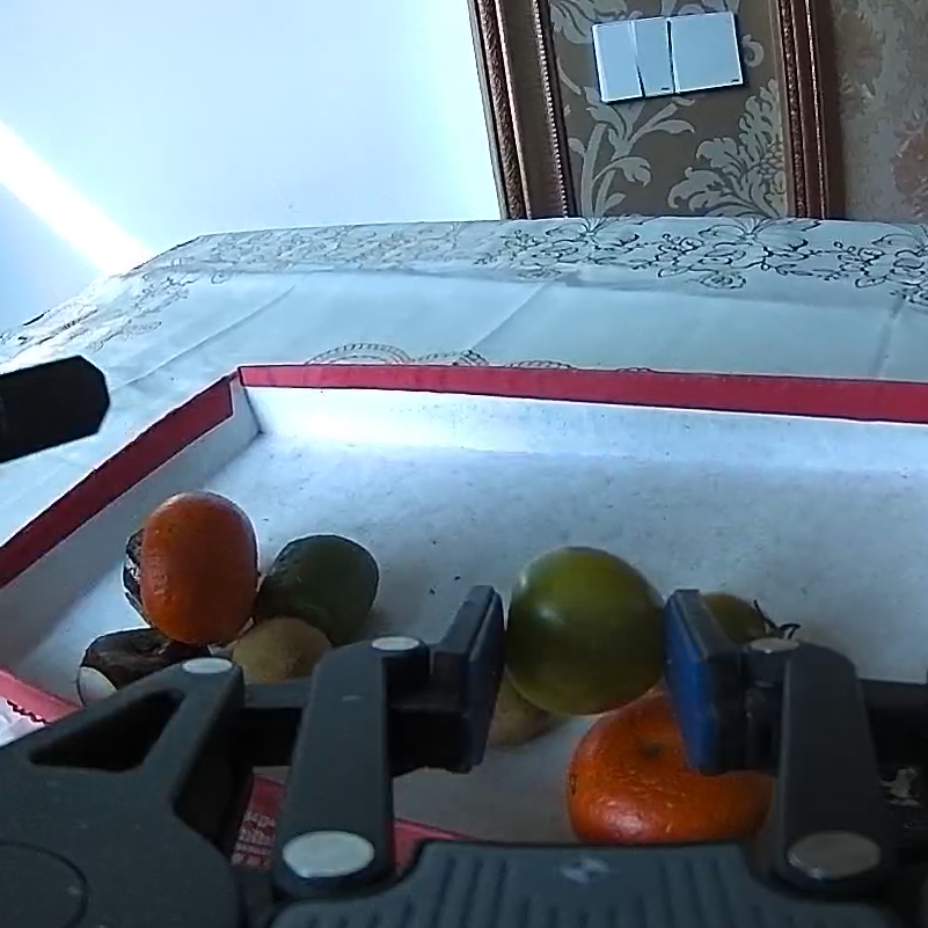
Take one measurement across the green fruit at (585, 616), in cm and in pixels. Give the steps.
Actual size ~ 2.7 cm
Endpoints: (585, 547), (585, 715)
Apparent size = 715 - 547 = 168 px
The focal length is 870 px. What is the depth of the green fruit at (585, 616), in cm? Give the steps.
Distance from the camera = focal length * actual size / apparent size = 870 * 2.7 / 168 = 14.0 cm
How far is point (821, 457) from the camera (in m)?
0.29
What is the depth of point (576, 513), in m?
0.29
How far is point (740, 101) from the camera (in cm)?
97.3
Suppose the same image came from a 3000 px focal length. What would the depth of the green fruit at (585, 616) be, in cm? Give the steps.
Distance from the camera = focal length * actual size / apparent size = 3000 * 2.7 / 168 = 48.2 cm
